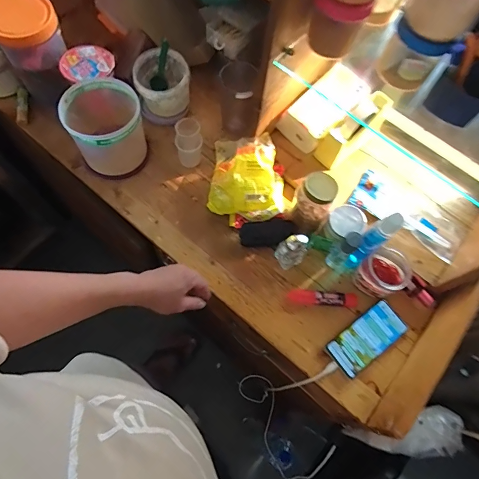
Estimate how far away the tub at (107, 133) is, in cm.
72.9
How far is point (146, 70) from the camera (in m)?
0.742
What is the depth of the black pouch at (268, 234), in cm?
72.5
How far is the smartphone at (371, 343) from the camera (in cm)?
67.1
